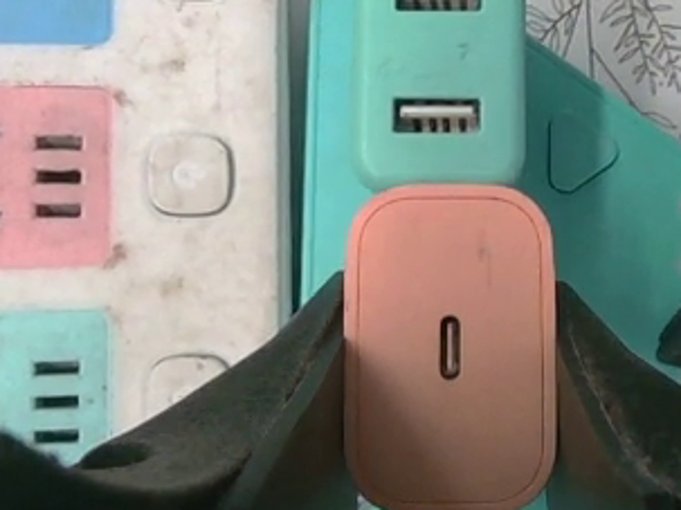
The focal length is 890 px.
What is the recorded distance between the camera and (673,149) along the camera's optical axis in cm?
16.2

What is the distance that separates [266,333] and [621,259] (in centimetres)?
6.9

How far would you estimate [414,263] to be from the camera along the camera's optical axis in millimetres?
118

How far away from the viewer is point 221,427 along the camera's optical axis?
0.286 ft

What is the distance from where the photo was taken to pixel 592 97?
16.0 cm

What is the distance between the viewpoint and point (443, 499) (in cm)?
11.3

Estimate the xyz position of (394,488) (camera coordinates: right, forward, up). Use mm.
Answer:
(7, 114, -29)

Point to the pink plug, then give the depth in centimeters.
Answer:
[448,326], 11.8 centimeters

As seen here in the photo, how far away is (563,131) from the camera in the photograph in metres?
0.159

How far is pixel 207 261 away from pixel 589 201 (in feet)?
0.240

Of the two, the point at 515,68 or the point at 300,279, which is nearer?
the point at 515,68

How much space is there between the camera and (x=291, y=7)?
0.200 meters

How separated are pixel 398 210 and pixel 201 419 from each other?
0.135ft

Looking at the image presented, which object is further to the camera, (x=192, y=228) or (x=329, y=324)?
(x=192, y=228)

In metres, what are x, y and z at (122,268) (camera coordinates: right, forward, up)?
(-0.040, 0.174, -0.002)

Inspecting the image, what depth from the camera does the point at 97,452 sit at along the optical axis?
0.081 metres
